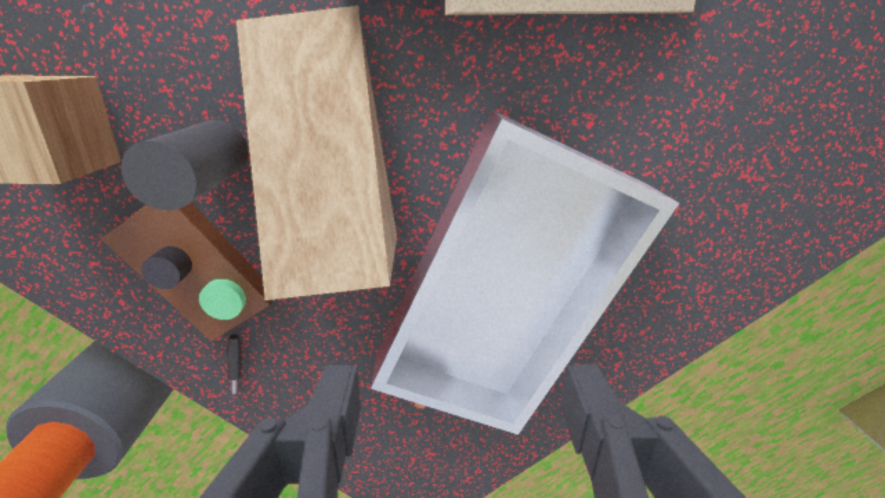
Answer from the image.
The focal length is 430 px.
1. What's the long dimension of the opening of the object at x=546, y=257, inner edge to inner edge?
Roughly 19.4 centimeters.
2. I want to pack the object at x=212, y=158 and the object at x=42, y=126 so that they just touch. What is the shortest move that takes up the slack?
Roughly 4.8 centimeters.
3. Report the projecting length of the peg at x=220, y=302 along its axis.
Roughly 0.7 centimeters.
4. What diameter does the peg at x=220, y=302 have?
Roughly 2.9 centimeters.
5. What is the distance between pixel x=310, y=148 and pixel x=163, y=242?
Roughly 13.0 centimeters.
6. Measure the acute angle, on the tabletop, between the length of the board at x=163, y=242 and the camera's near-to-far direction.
Roughly 28°.
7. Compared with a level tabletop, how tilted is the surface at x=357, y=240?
Roughly 26°.
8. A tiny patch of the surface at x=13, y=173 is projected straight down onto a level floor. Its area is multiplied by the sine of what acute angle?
Roughly 90°.
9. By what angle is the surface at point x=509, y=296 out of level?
Roughly 0°.
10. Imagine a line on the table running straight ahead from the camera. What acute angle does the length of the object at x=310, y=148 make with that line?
Roughly 2°.
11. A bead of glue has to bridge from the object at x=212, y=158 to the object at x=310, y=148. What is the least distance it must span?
Roughly 1.5 centimeters.
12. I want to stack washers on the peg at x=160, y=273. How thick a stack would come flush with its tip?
Roughly 1.7 centimeters.
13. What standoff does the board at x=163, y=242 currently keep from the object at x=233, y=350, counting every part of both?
Roughly 0.7 centimeters.
